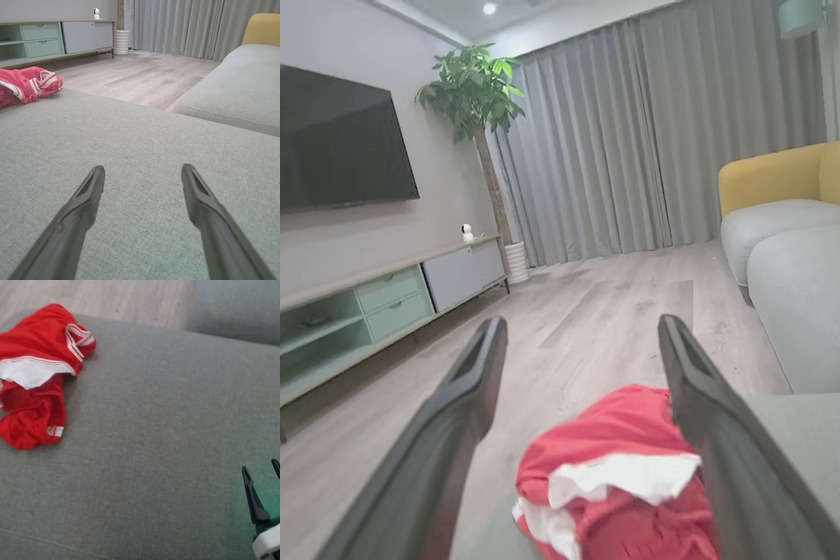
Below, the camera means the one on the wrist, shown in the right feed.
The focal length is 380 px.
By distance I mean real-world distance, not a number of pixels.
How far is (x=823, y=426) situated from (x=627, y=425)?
20.9 centimetres

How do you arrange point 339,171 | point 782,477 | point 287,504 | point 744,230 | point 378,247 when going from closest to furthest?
1. point 782,477
2. point 287,504
3. point 744,230
4. point 339,171
5. point 378,247

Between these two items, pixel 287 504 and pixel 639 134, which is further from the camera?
pixel 639 134

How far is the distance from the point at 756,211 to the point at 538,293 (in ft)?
5.400

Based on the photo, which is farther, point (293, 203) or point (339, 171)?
point (339, 171)

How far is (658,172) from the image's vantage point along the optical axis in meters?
3.660

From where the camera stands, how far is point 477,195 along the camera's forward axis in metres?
3.589

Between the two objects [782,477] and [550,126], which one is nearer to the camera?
[782,477]

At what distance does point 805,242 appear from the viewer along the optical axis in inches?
47.42

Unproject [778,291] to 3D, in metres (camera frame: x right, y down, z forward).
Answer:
(0.613, 0.031, 1.028)

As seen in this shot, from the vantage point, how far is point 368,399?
1.702 meters

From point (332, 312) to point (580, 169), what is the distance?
270.6 centimetres

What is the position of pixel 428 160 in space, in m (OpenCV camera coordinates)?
(-1.008, -0.917, 3.002)

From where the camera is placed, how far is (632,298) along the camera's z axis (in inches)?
90.13

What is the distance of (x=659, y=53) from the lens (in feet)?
11.189

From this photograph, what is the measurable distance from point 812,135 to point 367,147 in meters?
3.471

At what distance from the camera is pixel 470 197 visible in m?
3.460

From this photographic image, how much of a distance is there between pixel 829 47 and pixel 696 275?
212.9cm

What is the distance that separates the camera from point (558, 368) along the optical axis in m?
1.572

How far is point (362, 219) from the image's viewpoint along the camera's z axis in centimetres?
235.2

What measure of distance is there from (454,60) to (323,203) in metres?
1.729

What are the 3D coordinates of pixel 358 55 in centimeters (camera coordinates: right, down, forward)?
(-127.3, -142.4, 247.9)

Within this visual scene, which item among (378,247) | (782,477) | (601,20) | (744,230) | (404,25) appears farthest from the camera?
(601,20)
